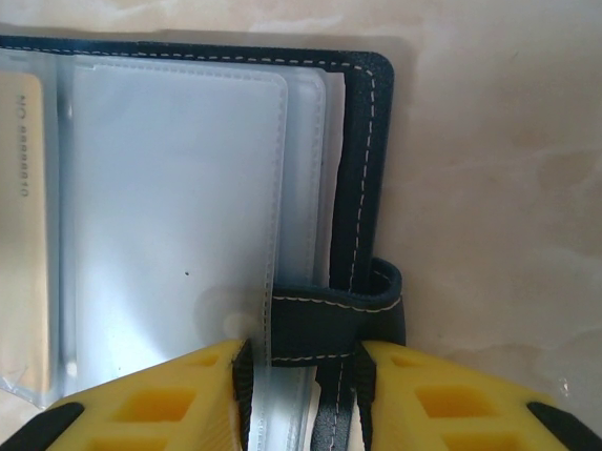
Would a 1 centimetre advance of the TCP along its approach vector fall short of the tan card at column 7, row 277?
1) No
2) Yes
2
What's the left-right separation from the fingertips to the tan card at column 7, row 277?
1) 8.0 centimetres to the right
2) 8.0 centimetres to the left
2
